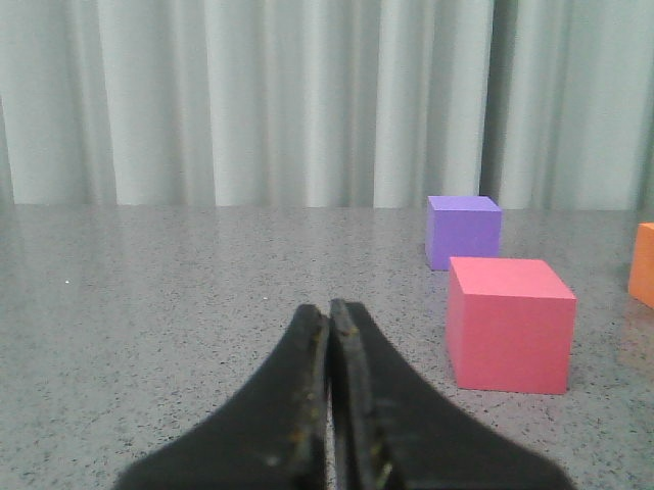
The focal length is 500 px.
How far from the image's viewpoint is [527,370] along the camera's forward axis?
0.289 m

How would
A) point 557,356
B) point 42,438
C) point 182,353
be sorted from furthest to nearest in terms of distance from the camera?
point 182,353, point 557,356, point 42,438

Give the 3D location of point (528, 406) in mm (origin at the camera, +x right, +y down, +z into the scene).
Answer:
(112, 103, 281)

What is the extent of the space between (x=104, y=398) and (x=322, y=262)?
0.252 metres

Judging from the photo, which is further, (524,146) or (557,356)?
(524,146)

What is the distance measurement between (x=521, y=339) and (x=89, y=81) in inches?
26.95

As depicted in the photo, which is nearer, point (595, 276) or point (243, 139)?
point (595, 276)

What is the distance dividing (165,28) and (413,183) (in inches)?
16.28

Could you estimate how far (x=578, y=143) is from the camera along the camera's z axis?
2.324 ft

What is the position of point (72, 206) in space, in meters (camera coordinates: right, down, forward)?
(-0.376, -0.023, 0.743)

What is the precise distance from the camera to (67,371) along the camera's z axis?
1.047 ft

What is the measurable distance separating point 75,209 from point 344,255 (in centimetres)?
43.1

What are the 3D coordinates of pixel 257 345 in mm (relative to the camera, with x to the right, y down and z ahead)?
(-49, 85, 346)

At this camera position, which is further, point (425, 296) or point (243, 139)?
point (243, 139)

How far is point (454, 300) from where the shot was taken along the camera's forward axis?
317 mm

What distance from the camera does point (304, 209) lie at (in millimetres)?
712

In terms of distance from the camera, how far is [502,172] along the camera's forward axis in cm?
71.1

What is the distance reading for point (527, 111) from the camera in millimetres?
678

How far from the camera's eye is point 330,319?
0.382 ft

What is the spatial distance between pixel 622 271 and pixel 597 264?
23 mm

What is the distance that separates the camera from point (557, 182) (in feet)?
2.414

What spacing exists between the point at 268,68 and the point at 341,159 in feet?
0.543

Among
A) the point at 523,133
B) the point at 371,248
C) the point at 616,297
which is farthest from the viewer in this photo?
the point at 523,133
